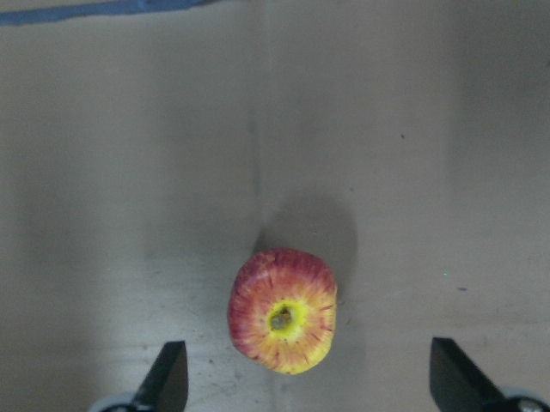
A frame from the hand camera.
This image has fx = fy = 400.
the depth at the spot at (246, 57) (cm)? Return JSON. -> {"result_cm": 26.0}
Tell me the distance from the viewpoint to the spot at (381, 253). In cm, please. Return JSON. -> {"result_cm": 27.2}
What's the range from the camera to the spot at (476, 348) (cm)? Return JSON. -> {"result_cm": 27.7}
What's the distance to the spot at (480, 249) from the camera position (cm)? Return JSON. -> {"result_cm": 27.1}
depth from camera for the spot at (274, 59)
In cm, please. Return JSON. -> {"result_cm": 26.0}
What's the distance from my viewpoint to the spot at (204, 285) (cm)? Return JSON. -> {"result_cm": 27.6}
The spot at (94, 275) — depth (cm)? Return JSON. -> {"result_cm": 27.7}
